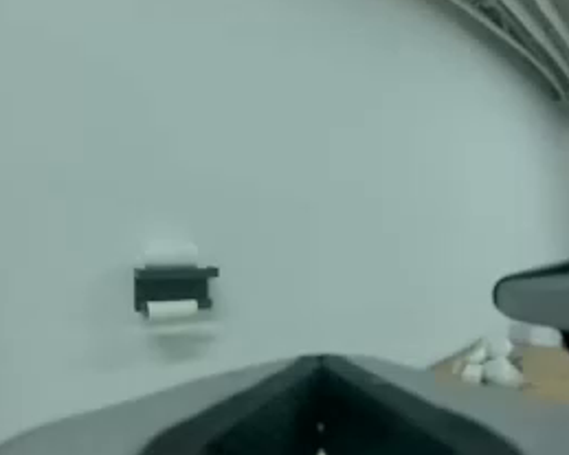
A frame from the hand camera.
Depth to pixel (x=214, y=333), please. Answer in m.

That's 0.774 m.

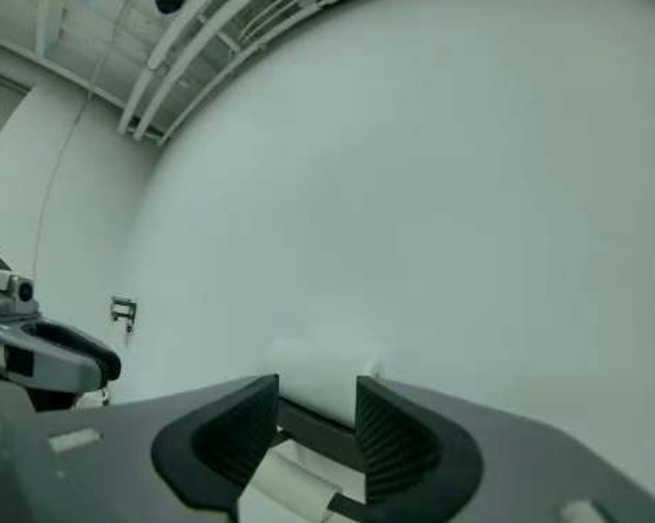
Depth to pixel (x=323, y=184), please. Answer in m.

That's 0.325 m.

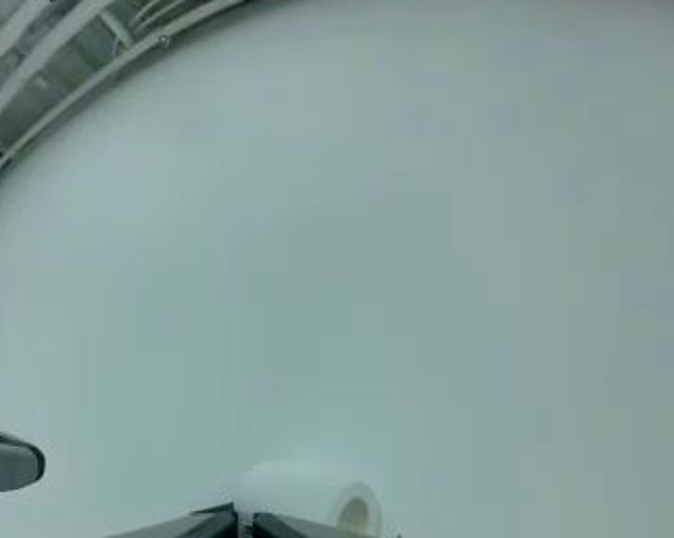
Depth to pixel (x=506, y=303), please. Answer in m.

That's 0.297 m.

